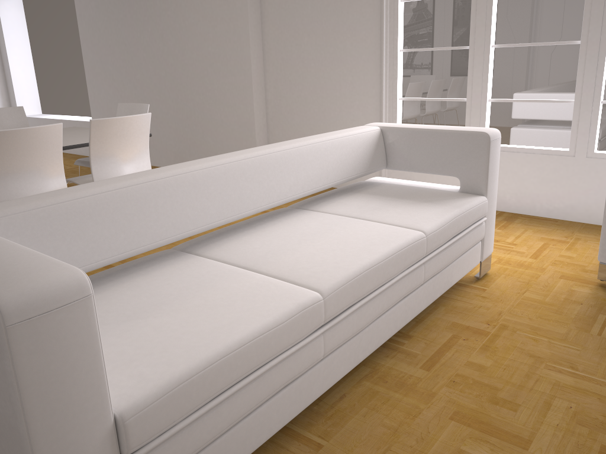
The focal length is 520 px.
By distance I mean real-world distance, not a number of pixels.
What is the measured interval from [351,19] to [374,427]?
3847mm

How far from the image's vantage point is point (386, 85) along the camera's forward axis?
4.66m

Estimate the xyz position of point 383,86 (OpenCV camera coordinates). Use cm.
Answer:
(71, -116, 466)

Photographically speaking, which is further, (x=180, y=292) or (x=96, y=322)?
(x=180, y=292)

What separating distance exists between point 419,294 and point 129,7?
5.62 m

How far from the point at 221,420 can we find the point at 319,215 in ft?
4.20

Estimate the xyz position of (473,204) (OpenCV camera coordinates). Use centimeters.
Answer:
(87, -6, 268)

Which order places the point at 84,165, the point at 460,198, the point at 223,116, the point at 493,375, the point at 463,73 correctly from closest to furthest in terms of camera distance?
the point at 493,375
the point at 460,198
the point at 463,73
the point at 84,165
the point at 223,116

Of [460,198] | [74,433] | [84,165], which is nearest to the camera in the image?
[74,433]

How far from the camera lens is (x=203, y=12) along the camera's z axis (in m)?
5.62

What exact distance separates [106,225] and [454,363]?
1.48 meters

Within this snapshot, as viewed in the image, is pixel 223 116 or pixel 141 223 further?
pixel 223 116

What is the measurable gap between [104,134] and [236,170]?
1.71m

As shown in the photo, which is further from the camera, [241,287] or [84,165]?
[84,165]

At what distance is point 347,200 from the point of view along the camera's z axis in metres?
2.78

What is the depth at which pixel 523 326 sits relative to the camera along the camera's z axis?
2.48m

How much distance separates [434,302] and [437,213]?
534 mm

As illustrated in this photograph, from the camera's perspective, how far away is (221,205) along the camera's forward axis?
2148mm

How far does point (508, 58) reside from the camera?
4032 mm

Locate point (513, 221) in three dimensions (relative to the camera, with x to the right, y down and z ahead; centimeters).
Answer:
(162, 5, 402)

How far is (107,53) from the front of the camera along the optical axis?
689 centimetres

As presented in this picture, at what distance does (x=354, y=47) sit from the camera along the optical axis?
15.7 feet

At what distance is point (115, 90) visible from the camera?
6.97 meters
